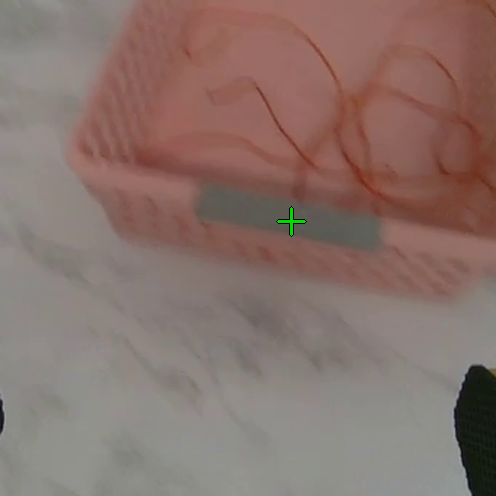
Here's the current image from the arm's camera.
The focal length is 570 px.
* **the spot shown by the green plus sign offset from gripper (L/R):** Right 0.025 m.
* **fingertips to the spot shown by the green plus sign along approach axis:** 0.141 m.
